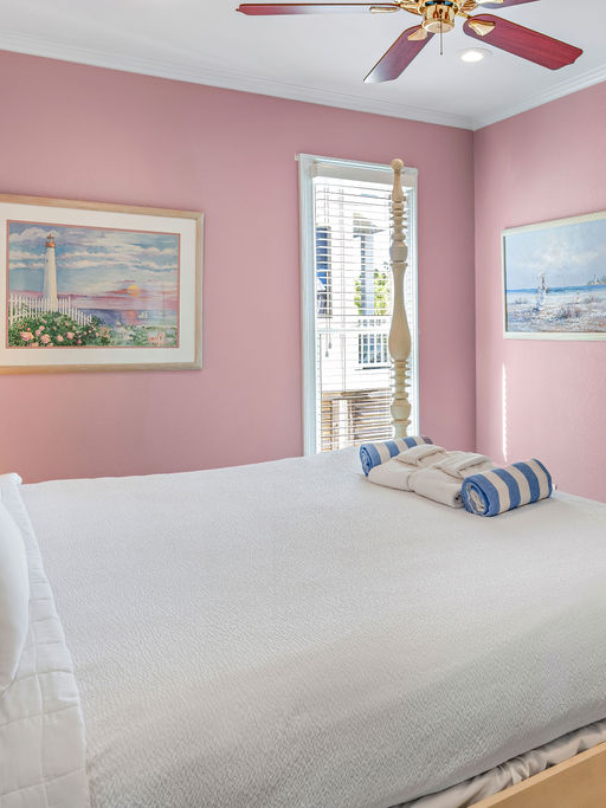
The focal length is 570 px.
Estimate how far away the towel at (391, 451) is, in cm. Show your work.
Endpoints: (362, 470), (428, 437)
Actual span ~ 30.7 cm
Span in pixels = sqrt((428 - 362)**2 + (470 - 437)**2) = 74 px
Depth = focal length * actual span / span in pixels = 570 * 30.7 / 74 = 236.5 cm
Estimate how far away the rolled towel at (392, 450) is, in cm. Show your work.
Endpoints: (362, 472), (429, 438)
Actual span ~ 31.0 cm
Span in pixels = sqrt((429 - 362)**2 + (472 - 438)**2) = 75 px
Depth = focal length * actual span / span in pixels = 570 * 31.0 / 75 = 235.6 cm
